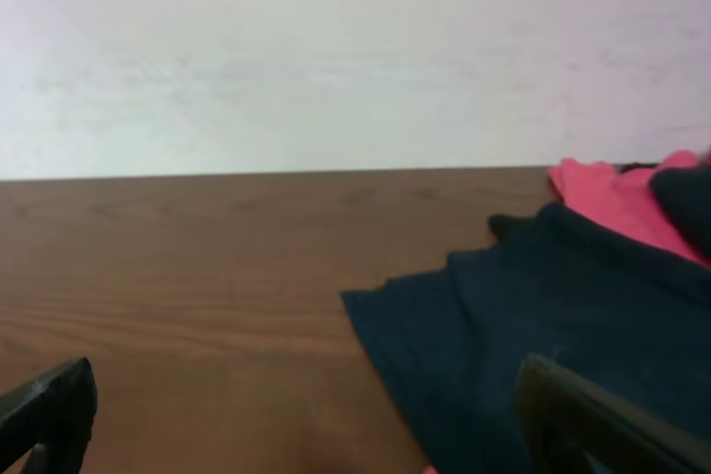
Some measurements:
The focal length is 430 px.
> Estimate how far the navy fabric located at column 543, row 329 sits to the left or right of the gripper tips. Use cm. A rough figure will do.
right 18 cm
> Measured only along the gripper's pointing direction, how far away from the fingertips is the navy fabric located at column 543, row 329, in cm? A rough figure will do.
19 cm
